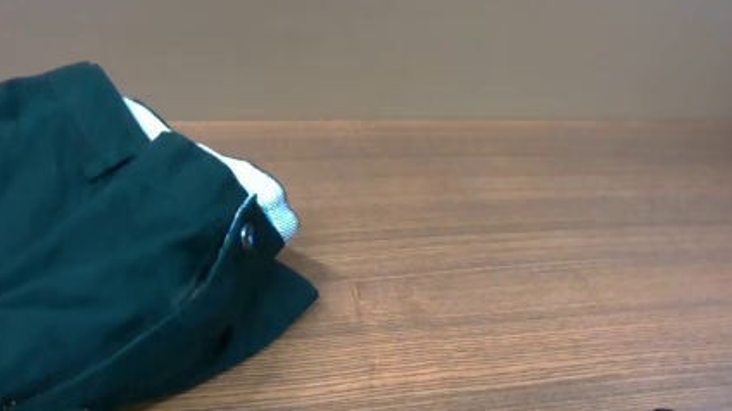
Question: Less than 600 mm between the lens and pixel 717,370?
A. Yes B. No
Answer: A

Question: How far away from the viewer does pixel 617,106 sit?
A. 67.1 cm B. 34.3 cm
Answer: A

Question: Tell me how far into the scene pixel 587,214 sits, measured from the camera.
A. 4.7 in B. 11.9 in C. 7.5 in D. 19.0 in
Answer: D

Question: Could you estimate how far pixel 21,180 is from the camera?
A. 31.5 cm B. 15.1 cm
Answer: A

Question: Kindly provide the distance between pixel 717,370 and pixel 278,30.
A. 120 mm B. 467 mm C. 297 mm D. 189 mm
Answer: B

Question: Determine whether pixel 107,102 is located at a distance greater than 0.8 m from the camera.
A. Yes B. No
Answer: B

